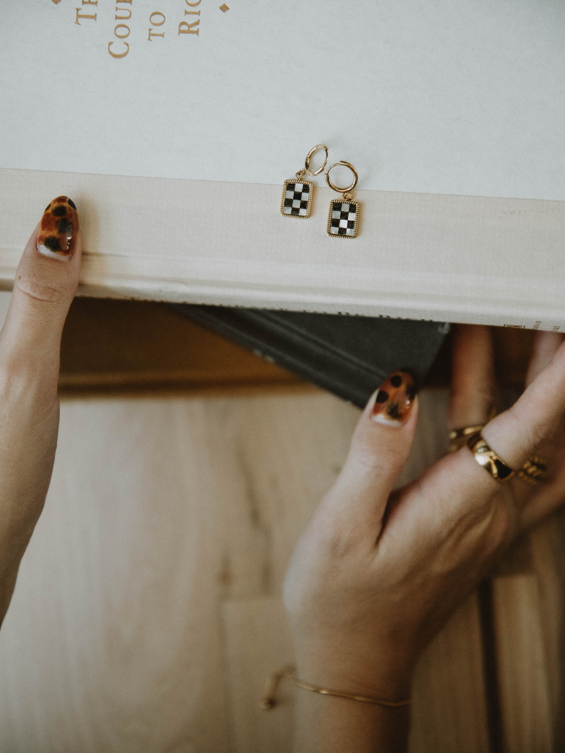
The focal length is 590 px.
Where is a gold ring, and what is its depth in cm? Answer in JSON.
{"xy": [489, 458], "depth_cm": 23.2}
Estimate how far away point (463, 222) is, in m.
0.19
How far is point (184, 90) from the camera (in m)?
0.19
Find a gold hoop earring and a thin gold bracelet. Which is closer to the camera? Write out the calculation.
Gold hoop earring: at (343, 207), depth: about 19.1 cm
Thin gold bracelet: at (291, 675), depth: about 26.9 cm
Depths: 19.1 < 26.9
Closer: gold hoop earring
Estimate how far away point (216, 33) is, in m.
0.19
